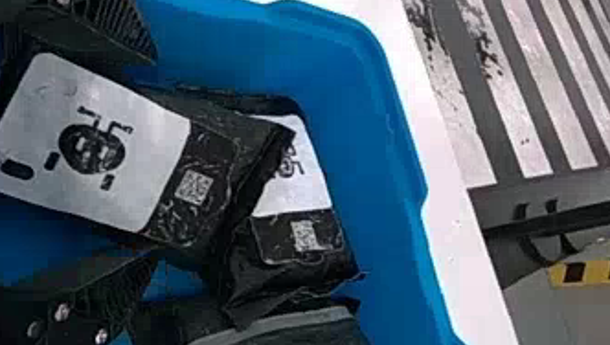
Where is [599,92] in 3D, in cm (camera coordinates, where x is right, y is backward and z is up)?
(262.7, -355.2, 71.6)

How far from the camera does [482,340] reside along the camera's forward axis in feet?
1.14

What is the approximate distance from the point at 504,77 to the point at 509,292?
53.65 inches

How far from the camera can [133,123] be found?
16.3cm

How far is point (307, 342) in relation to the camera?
18.8 centimetres

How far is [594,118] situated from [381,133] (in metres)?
3.78

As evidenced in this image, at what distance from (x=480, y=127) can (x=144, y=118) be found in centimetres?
213.6

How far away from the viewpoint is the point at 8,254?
0.553ft

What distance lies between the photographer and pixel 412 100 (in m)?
0.40

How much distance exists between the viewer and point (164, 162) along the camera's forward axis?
6.75 inches

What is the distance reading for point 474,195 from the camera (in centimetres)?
182.6

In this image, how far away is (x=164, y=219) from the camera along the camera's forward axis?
0.579ft

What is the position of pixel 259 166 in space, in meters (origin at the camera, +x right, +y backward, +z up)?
(-0.023, -0.203, 0.003)

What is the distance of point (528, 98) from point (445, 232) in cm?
262.6

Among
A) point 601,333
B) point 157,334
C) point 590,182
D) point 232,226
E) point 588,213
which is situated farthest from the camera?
point 590,182

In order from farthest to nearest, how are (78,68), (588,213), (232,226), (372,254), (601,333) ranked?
(601,333), (588,213), (372,254), (232,226), (78,68)

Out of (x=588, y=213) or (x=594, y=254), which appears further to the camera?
(x=594, y=254)

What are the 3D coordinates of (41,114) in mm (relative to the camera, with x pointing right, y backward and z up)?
(-100, -147, 22)

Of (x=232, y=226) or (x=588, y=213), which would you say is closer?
(x=232, y=226)

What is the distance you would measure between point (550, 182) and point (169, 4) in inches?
104.36

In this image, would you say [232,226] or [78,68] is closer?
[78,68]

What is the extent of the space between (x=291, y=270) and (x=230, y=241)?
0.116 ft

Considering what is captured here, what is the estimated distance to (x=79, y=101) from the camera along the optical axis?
0.15m
